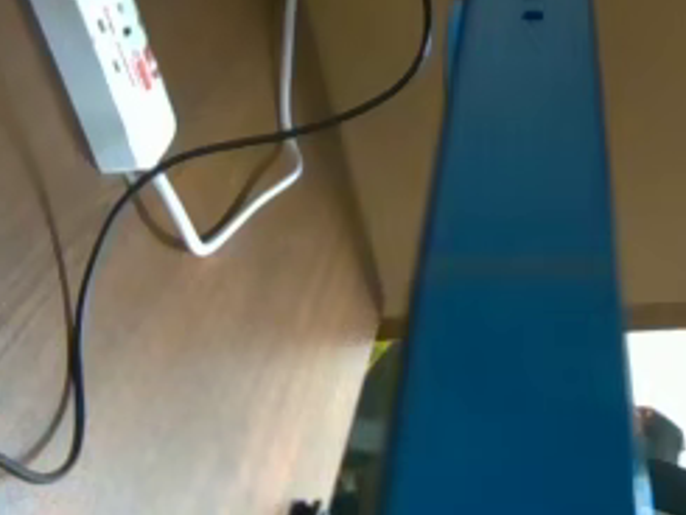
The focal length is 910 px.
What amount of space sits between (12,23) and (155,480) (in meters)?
0.263

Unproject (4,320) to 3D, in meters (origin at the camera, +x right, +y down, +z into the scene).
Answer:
(-0.149, 0.028, 0.458)

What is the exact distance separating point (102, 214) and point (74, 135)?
0.045 metres

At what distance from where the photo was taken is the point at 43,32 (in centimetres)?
49.9

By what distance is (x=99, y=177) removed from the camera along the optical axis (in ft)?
1.774

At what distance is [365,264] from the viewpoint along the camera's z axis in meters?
0.994

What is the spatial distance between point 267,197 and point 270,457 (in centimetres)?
20.1

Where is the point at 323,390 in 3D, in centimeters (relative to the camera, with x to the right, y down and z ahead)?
(-1.3, 11.8, 84.1)

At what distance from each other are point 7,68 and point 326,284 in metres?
0.442

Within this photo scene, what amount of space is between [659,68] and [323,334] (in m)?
0.400

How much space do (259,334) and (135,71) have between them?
0.824ft

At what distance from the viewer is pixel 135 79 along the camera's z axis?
535mm

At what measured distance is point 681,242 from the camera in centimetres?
91.3

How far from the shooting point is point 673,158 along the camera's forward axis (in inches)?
33.97

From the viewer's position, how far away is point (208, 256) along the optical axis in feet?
2.154

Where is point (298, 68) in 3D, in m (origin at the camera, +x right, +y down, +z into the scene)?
(-0.037, -0.172, 0.847)

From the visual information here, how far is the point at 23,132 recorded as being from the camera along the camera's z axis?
48.1 centimetres

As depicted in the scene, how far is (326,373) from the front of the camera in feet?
2.796
